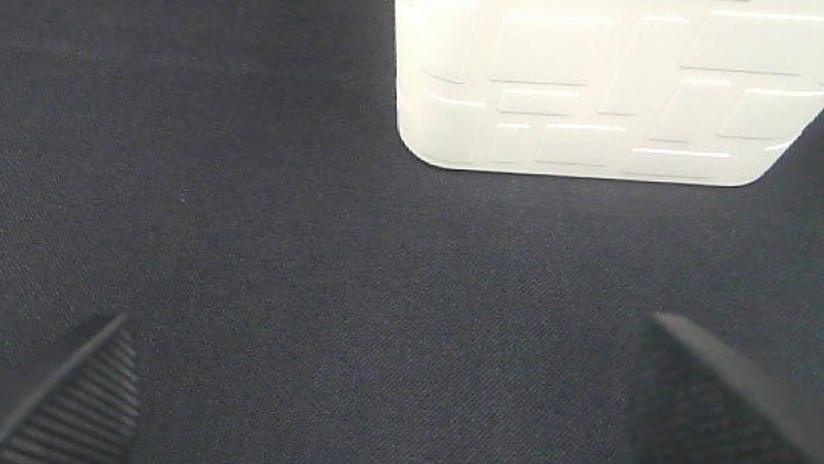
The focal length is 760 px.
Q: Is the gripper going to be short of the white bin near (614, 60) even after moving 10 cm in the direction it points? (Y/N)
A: Y
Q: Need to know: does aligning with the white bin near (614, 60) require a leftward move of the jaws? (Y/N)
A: N
